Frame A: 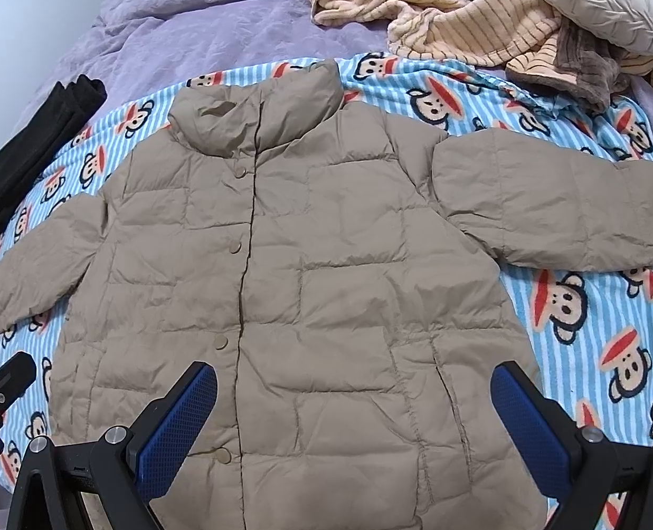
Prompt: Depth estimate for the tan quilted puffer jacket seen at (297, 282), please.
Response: ~0.303 metres

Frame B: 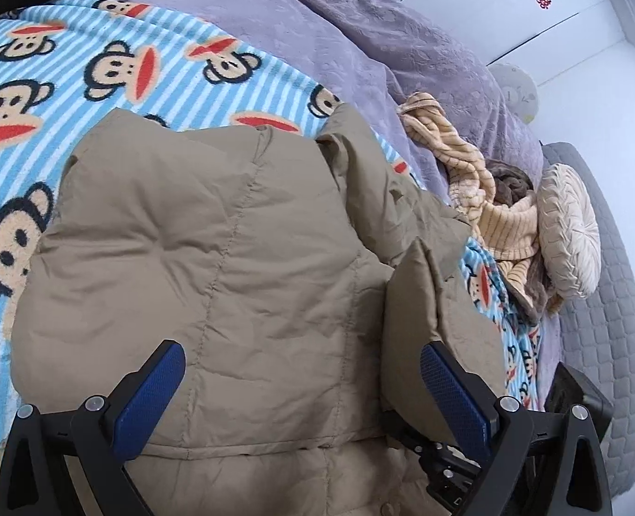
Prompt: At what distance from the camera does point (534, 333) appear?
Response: ~0.532 metres

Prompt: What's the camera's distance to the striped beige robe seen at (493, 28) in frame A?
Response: ~0.362 metres

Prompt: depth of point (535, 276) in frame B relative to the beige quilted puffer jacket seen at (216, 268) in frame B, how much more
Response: ~0.386 metres

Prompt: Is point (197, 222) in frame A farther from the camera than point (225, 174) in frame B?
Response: yes

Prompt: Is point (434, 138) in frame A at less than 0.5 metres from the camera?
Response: yes

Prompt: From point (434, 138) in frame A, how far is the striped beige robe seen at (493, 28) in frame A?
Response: ~0.270 metres

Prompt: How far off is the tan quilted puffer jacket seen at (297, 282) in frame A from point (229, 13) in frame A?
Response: ~0.691 metres

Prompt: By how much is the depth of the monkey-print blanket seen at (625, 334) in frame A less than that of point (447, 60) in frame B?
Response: 0.281 metres

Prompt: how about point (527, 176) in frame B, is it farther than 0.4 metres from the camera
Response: yes

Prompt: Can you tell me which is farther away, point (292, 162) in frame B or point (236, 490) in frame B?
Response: point (292, 162) in frame B

